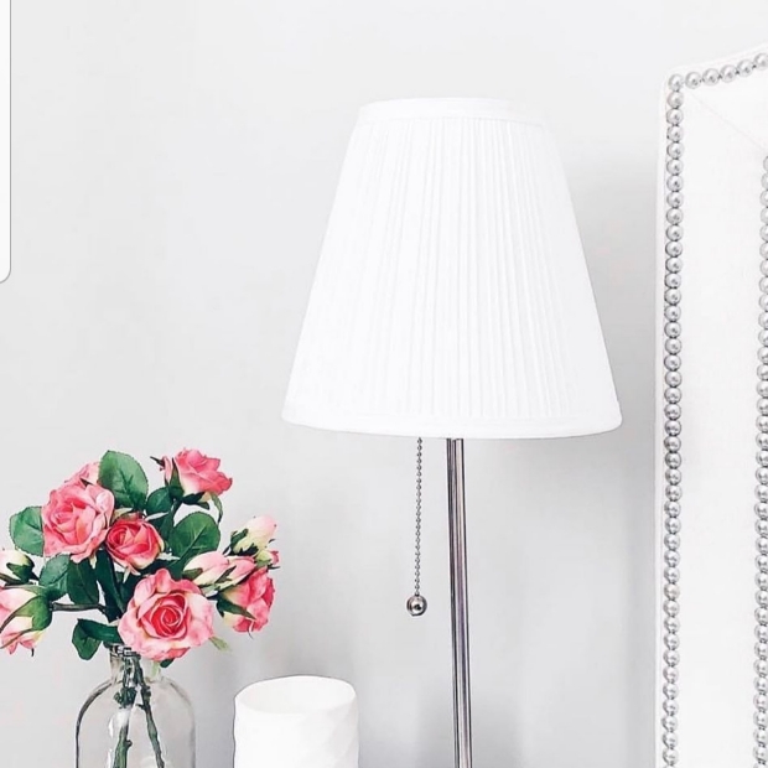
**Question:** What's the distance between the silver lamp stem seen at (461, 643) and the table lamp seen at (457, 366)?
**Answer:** Approximately 0.22 meters.

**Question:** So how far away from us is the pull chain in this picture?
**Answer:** Approximately 1.29 meters.

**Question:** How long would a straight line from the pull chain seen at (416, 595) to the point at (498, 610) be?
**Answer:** Approximately 0.09 meters.

